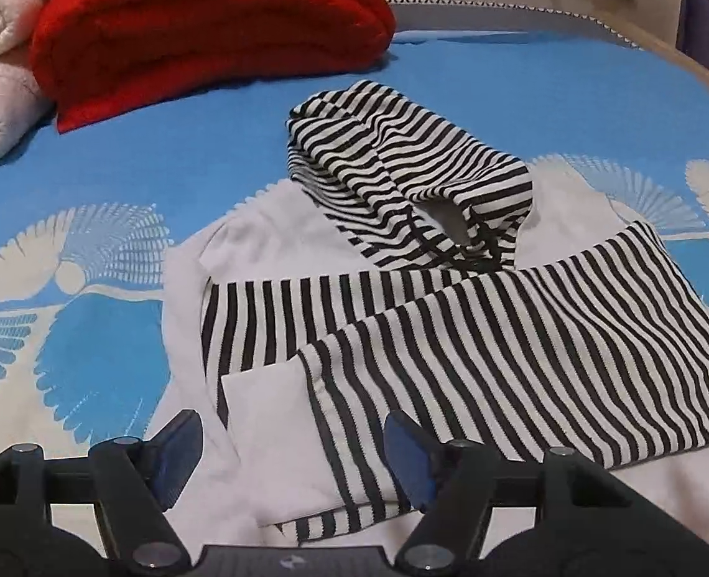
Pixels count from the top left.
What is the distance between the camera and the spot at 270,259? 39.3 centimetres
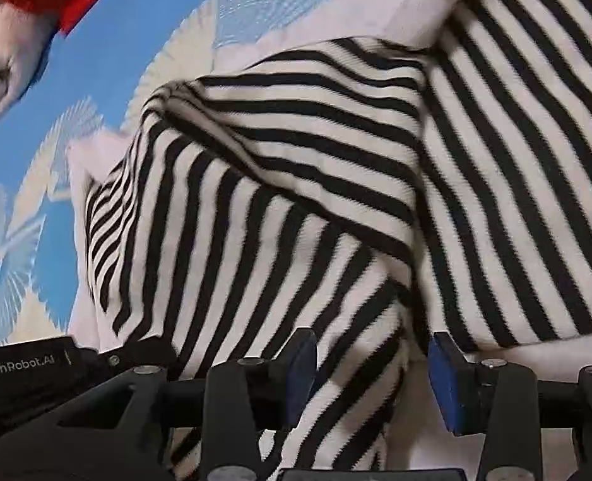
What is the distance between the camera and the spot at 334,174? 22.9 centimetres
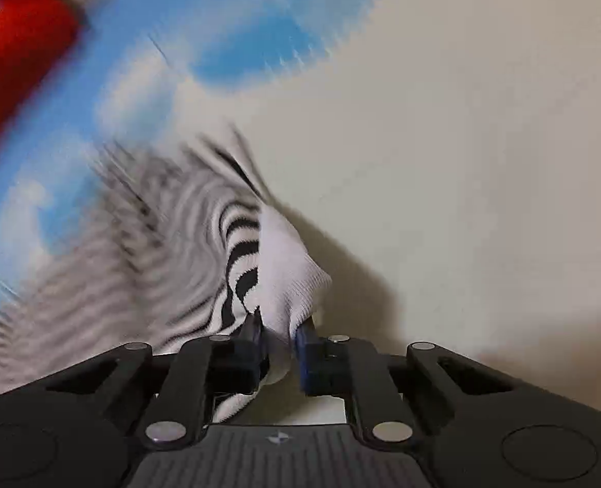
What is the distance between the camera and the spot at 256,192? 28.4 centimetres
